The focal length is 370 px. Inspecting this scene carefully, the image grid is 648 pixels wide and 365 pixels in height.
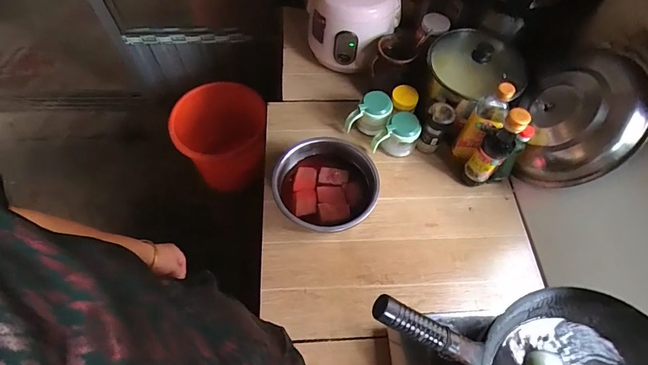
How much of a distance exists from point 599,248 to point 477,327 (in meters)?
0.305

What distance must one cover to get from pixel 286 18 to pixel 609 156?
2.760 ft

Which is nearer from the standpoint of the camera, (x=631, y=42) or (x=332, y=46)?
(x=631, y=42)

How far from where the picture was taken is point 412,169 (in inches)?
35.36

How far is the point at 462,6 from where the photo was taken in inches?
34.52

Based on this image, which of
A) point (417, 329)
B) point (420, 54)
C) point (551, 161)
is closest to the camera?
point (417, 329)

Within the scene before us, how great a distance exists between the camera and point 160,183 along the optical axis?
1543mm

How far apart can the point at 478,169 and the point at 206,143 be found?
0.883m

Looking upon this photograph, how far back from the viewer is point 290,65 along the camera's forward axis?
1010 mm

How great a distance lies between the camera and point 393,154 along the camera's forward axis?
891 mm

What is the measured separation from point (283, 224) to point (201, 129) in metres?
0.636

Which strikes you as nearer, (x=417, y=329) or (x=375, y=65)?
(x=417, y=329)

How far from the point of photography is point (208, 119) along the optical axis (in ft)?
4.179

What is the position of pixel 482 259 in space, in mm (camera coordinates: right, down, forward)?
(343, 165, 796)

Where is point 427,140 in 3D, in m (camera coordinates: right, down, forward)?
(0.244, -0.098, 0.872)

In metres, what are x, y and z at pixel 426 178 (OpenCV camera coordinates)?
(0.248, -0.009, 0.891)

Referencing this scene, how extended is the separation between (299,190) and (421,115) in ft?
1.109

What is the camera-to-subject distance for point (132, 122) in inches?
65.62

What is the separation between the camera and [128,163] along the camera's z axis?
1.539 meters

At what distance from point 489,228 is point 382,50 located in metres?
0.485

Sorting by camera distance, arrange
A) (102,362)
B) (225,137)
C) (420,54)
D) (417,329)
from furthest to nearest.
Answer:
(225,137), (420,54), (417,329), (102,362)

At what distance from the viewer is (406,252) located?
0.796 meters

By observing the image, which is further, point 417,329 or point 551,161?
point 551,161
